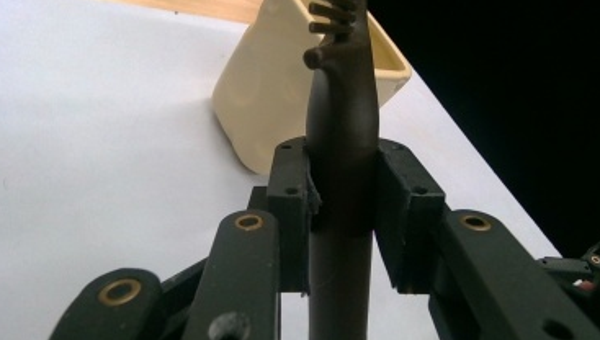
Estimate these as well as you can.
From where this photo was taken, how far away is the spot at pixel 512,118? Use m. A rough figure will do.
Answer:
1.05 m from the camera.
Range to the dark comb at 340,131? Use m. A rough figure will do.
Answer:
Looks like 0.09 m.
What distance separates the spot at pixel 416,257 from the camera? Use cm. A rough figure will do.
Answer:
8 cm from the camera.
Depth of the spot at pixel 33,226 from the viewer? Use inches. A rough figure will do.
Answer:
Depth: 6 in.
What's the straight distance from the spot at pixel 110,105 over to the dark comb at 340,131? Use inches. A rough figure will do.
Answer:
It's about 7 in.
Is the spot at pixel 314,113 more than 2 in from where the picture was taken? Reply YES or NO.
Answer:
YES
